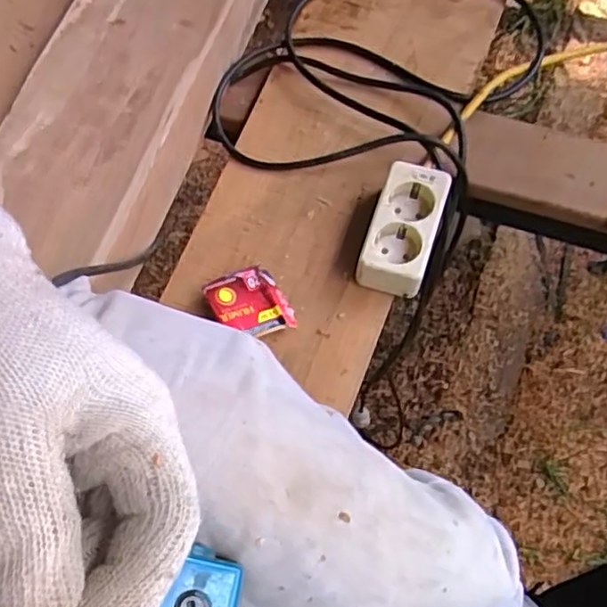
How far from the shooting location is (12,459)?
6.99 inches

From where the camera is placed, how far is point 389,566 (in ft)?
1.095

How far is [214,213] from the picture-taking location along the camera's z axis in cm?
61.1

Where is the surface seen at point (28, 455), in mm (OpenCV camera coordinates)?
(-80, 44, 180)

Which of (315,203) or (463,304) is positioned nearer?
(315,203)

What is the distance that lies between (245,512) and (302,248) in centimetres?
31.9

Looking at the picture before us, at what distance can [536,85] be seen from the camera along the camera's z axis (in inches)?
79.93

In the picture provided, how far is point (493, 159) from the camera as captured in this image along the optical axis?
660mm

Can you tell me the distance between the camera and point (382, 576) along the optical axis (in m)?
0.332

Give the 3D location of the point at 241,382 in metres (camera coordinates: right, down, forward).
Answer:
(-0.035, 0.045, 0.356)

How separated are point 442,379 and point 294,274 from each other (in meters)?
1.028

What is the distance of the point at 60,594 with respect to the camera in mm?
176

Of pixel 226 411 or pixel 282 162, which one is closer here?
pixel 226 411

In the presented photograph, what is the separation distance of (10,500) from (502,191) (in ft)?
1.867

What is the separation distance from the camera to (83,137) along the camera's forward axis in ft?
1.875

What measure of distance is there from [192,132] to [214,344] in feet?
1.042

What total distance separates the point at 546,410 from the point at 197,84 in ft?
4.055

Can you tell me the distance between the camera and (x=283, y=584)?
32.6 cm

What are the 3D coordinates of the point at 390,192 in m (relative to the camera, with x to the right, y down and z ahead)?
(0.073, -0.092, 0.578)

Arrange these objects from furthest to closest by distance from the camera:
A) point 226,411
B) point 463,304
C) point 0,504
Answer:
point 463,304
point 226,411
point 0,504

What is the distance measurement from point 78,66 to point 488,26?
41.4 cm

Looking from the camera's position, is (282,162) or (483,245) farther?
(483,245)

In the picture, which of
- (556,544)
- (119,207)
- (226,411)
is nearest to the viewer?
(226,411)
